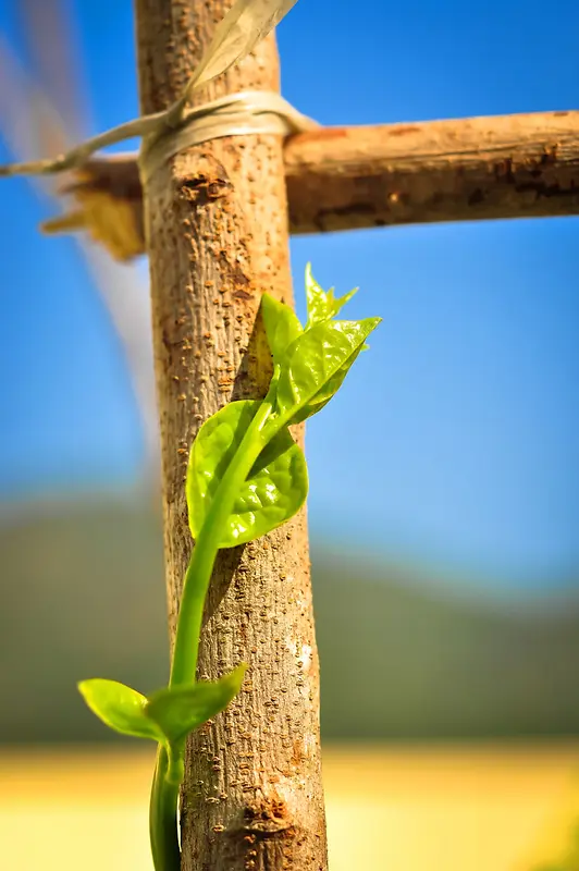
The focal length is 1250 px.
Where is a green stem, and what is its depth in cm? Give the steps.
Pixel: (212, 547)
Opposite edges: (169, 684), (275, 372)
Span in pixels = sqrt((275 - 169)**2 + (684 - 372)**2) = 330 px
Actual span ~ 6.9 cm
Depth = focal length * actual span / span in pixels = 1250 * 6.9 / 330 = 26.1 cm
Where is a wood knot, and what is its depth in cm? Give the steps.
Pixel: (204, 188)
Opposite edges: (179, 191), (232, 186)
Span in pixels = sqrt((232 - 179)**2 + (191 - 186)**2) = 53 px
Actual span ~ 1.3 cm
Depth = focal length * actual span / span in pixels = 1250 * 1.3 / 53 = 30.7 cm
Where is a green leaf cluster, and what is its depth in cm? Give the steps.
Pixel: (291, 404)
Opposite edges: (221, 546), (352, 291)
Span in pixels = sqrt((352 - 221)**2 + (546 - 291)**2) = 287 px
Actual span ~ 6.2 cm
Depth = focal length * actual span / span in pixels = 1250 * 6.2 / 287 = 27.0 cm
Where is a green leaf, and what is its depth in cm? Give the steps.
Pixel: (260, 483)
Opposite edges: (217, 413), (269, 531)
Span in pixels = sqrt((269 - 217)**2 + (531 - 413)**2) = 129 px
Actual span ~ 2.8 cm
Depth = focal length * actual span / span in pixels = 1250 * 2.8 / 129 = 27.1 cm
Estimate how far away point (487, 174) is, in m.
0.317
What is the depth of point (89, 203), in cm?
35.4
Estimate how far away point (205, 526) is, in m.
0.262
